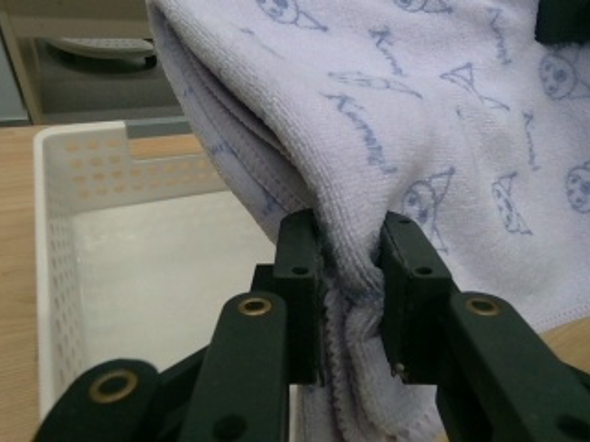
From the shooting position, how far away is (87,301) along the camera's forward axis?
0.994ft

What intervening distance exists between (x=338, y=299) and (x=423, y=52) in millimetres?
113

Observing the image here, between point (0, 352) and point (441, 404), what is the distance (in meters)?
0.300

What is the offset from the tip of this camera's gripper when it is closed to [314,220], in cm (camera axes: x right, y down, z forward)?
(-0.8, -0.8, -1.6)

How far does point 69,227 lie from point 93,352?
4.53 inches

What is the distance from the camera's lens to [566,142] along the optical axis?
172mm

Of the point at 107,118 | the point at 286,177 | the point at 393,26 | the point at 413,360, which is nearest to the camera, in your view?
the point at 413,360

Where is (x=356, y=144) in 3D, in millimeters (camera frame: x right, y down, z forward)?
(15, -18, 95)

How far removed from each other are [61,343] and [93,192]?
17.3 centimetres

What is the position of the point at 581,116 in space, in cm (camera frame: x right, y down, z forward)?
(12.8, -4.7, 17.4)

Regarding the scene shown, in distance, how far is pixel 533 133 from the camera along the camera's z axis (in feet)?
0.546

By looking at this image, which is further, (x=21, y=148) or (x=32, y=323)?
(x=21, y=148)

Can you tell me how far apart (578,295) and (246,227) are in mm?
278

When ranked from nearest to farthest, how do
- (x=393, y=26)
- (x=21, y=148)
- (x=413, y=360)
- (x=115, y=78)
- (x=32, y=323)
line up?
(x=413, y=360) → (x=393, y=26) → (x=32, y=323) → (x=21, y=148) → (x=115, y=78)

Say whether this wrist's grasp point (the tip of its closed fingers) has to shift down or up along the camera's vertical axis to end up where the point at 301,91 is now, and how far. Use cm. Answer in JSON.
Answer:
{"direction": "up", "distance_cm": 3.9}

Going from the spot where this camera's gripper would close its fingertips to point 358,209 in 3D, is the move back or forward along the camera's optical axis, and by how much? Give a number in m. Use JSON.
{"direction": "back", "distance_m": 0.021}

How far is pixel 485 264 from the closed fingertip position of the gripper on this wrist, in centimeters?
6.4

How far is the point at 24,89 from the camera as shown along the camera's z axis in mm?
1233

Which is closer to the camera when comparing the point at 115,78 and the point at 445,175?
the point at 445,175

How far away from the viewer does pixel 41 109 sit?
1400 millimetres

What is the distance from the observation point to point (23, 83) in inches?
48.10

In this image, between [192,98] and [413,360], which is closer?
[413,360]

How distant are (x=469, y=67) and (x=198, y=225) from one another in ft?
0.906

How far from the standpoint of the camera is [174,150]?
403 millimetres

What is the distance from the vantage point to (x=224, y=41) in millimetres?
99

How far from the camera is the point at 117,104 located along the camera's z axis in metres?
1.542

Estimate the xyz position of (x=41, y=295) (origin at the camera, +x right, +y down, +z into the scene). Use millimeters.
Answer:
(-133, 39, 212)
